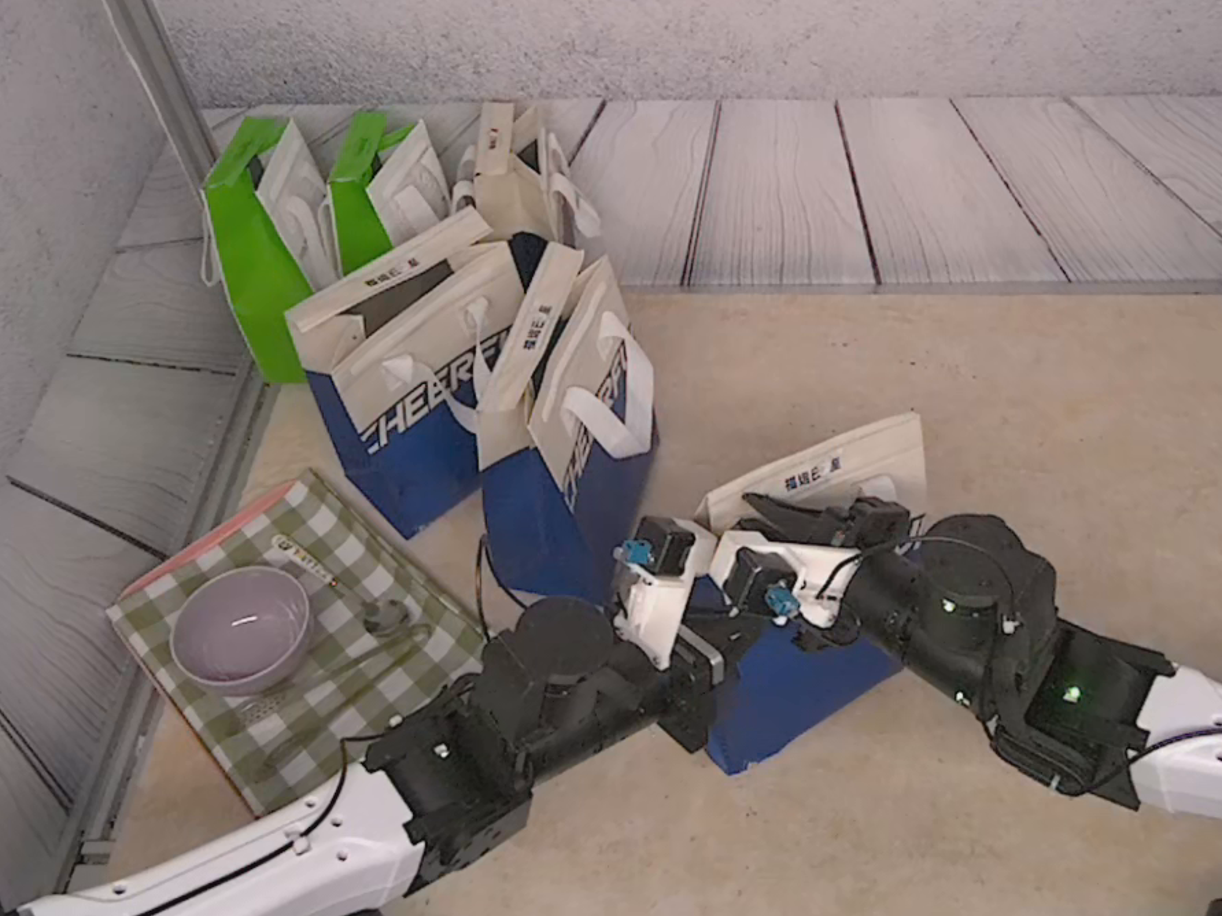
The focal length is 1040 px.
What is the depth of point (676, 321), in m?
1.236
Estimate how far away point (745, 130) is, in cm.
110.8
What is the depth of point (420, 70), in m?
1.055
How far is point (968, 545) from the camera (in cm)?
56.4
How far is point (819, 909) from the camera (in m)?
0.803
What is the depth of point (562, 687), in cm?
57.6
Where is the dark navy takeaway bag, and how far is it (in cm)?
(517, 184), 99.7 cm
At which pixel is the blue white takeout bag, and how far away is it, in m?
(398, 357), 0.873 m
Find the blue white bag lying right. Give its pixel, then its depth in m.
(567, 427), 0.840 m
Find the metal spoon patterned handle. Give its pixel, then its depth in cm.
(383, 616), 95.1 cm
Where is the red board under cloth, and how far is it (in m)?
(236, 523), 1.025 m
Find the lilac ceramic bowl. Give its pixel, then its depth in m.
(246, 627), 0.929 m
